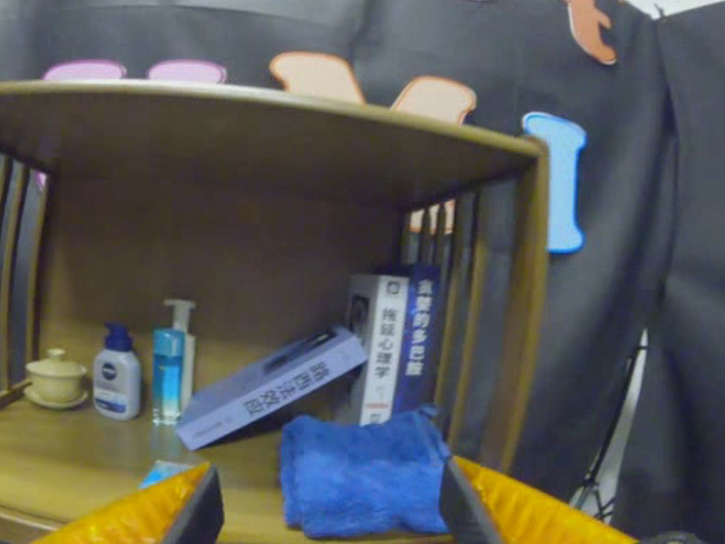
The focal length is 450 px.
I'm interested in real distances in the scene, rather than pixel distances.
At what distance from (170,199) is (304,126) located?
332 mm

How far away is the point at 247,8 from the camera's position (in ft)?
2.07

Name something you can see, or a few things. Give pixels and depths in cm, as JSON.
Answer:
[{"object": "light-blue pump bottle", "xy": [173, 362], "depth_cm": 52.1}, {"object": "dark-blue cap", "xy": [119, 338], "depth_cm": 49.9}, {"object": "saucer", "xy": [55, 405], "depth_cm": 45.5}, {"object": "folded blue towel", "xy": [366, 472], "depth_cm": 33.9}, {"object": "brown wooden cabinet", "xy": [216, 198], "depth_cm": 61.7}, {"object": "grey-blue book", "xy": [271, 387], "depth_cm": 46.0}]

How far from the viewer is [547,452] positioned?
82.9cm

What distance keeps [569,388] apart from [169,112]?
85.3 cm

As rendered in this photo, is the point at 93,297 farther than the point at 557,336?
No

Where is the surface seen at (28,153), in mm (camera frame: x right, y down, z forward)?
(-404, -175, 426)

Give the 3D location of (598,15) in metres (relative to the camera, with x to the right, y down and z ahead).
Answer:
(0.628, -0.780, 0.880)

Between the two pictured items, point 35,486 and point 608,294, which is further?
point 608,294

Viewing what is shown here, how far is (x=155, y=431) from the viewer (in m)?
0.48

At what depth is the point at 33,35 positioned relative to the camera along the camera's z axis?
0.52 m

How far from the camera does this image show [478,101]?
74.9cm

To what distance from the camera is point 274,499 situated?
1.188 ft

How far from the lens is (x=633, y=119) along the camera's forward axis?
873 millimetres

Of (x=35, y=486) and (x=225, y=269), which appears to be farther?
(x=225, y=269)

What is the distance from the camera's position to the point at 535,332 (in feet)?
1.06

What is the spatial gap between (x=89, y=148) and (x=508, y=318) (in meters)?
0.47

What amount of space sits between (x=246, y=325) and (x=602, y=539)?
58.9 cm
